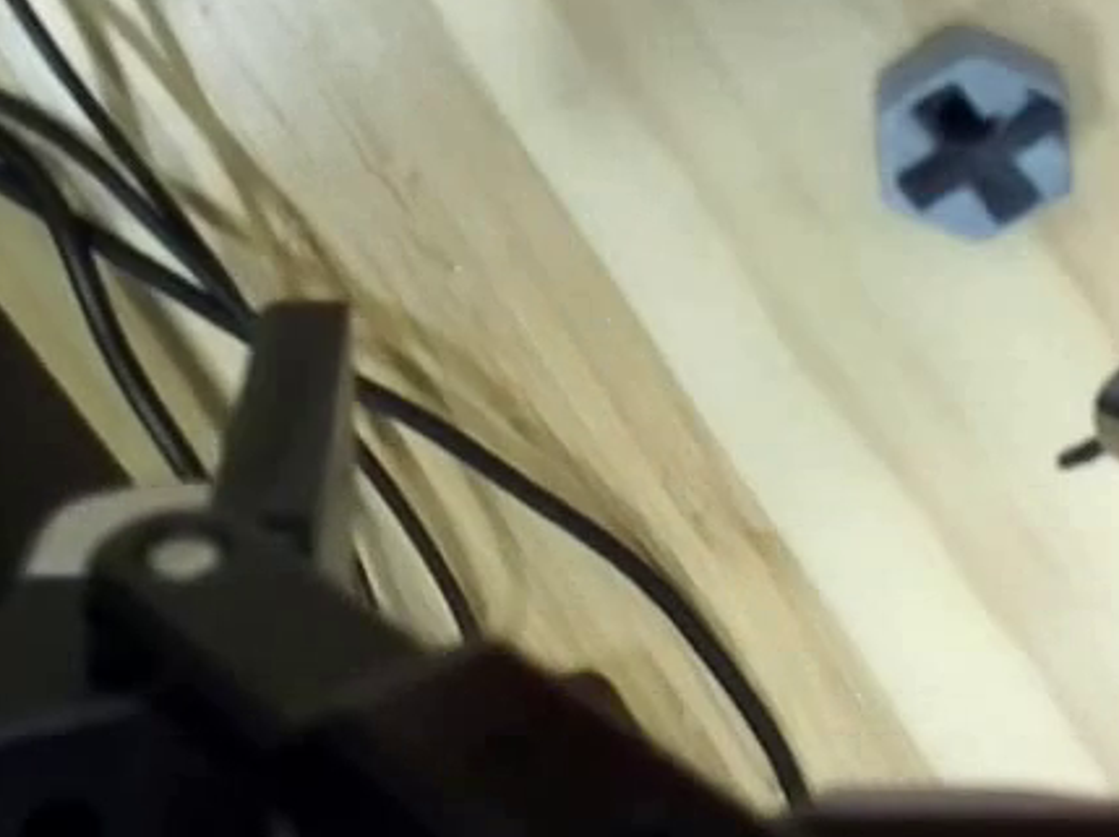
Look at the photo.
(1) Turning the image 90 degrees clockwise, in which half would the grey cross-slotted hex bolt near (976, 134) land, bottom or top? Return JSON.
Solution: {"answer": "bottom"}
(2) Which side should I shove the grey cross-slotted hex bolt near (976, 134) from, left or right, so it slides out of the frame across the closer side edge? Return JSON.
Solution: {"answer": "left"}
